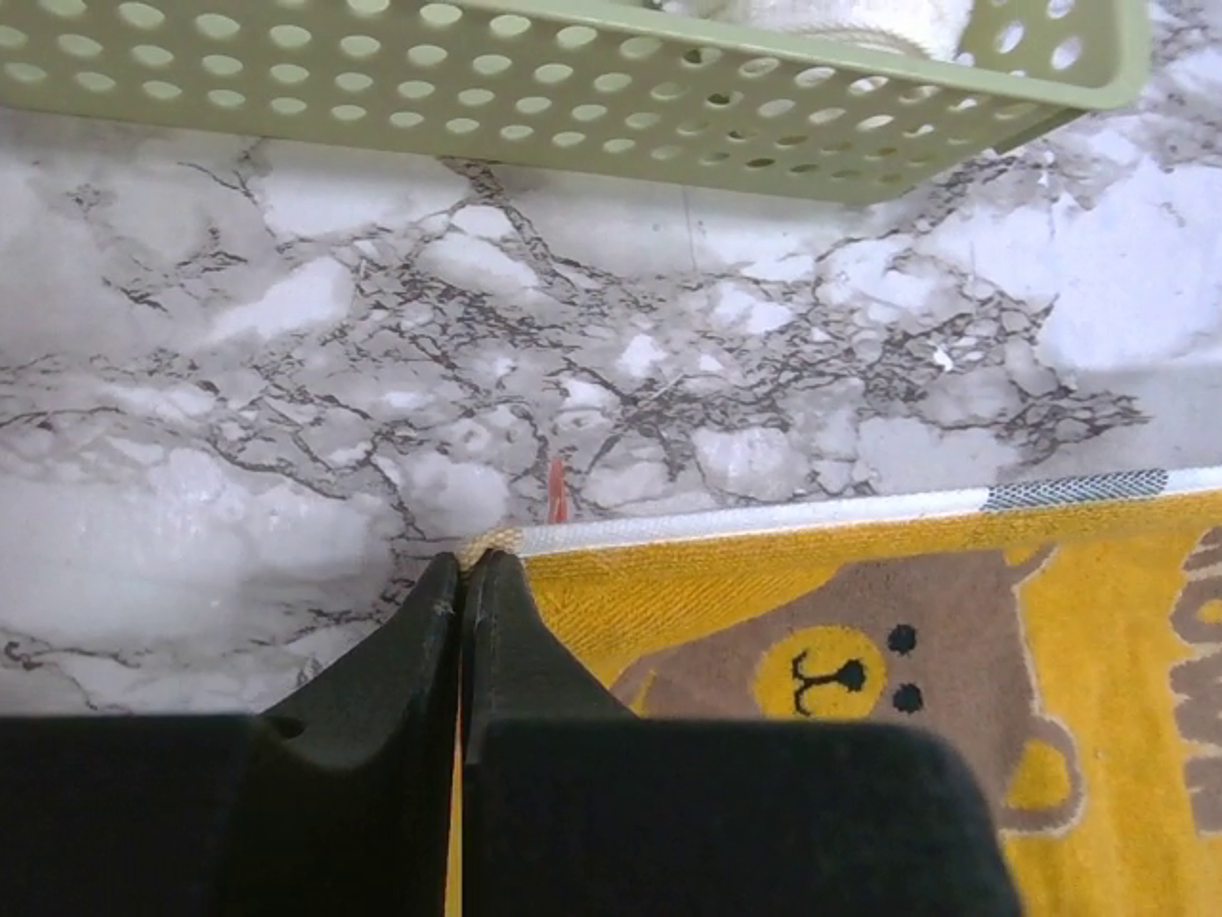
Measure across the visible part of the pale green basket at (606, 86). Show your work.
Real size ≈ 27.7 cm
Edges: (0, 101), (1131, 101)
Apparent size = 1131 − 0 = 1131 px
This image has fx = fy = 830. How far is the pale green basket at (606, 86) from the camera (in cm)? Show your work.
Depth = focal length × real size ÷ apparent size = 830 × 27.7 ÷ 1131 = 20.3 cm
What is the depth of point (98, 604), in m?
0.206
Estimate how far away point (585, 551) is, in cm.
15.9
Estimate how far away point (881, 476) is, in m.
0.269
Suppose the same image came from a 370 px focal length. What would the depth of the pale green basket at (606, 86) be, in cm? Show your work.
Depth = focal length × real size ÷ apparent size = 370 × 27.7 ÷ 1131 = 9.1 cm
